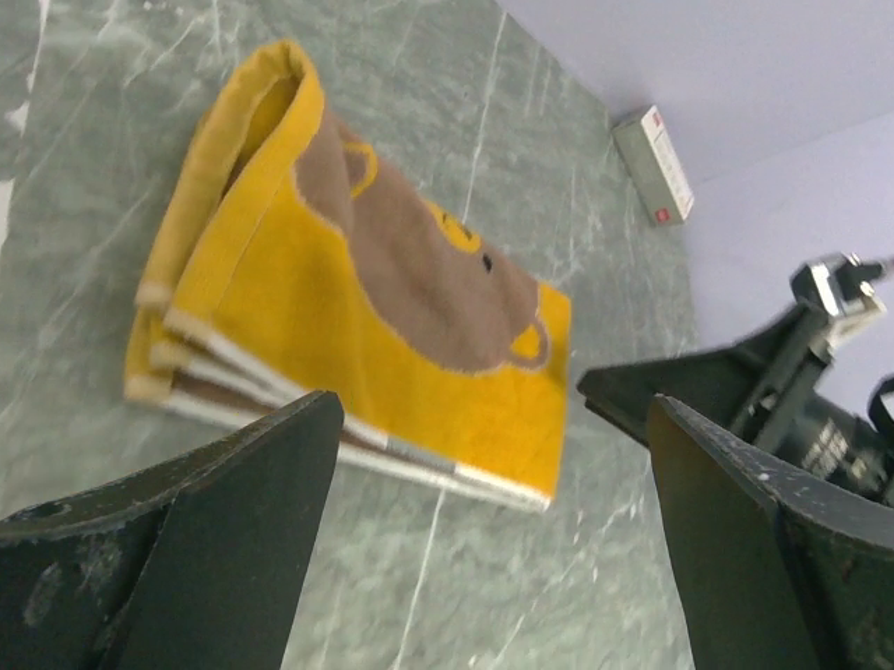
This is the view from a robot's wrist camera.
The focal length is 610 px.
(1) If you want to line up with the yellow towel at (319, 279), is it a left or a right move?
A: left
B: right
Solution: A: left
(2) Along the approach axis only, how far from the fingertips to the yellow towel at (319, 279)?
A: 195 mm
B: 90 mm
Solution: B: 90 mm
